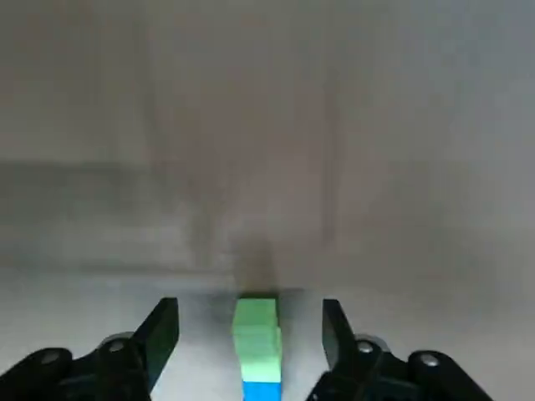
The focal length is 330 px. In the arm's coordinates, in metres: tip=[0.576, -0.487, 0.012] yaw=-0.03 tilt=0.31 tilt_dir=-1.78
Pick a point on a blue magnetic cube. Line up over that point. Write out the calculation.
Blue magnetic cube: at (266, 388)
Spot straight below the gripper: (251, 310)
Error right in the picture: about 0.007 m
Error up in the picture: about -0.048 m
Picture right, in the arm's axes = (cos(yaw), sin(yaw)) = (cos(-0.03), sin(-0.03)) = (1.000, -0.030)
Picture up, in the arm's axes = (-sin(yaw), cos(yaw)) = (0.030, 1.000)
Move = error right * picture right + error up * picture up = 0.007 * (1.000, -0.030) + (-0.048) * (0.030, 1.000) = (0.006, -0.048) m
Goal = tip + move = (0.576, -0.487) + (0.006, -0.048) = (0.582, -0.535) m
Distance to move = sqrt(0.006^2 + (-0.048)^2) = 0.048 m
Already lined up (within 0.02 m)? 0.048 >= 0.02, so no
